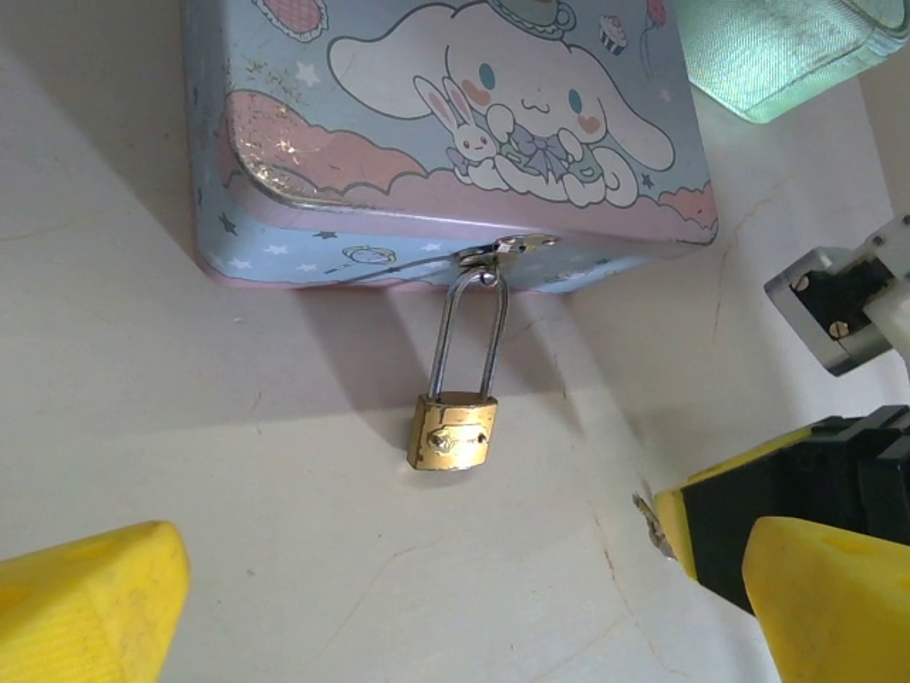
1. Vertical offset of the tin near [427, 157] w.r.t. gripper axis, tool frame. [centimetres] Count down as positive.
-5.2
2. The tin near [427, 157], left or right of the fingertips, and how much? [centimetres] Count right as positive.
-0.9
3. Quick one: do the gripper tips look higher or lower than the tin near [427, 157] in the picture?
lower
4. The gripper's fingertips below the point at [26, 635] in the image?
no
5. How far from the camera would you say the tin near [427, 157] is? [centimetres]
14.3
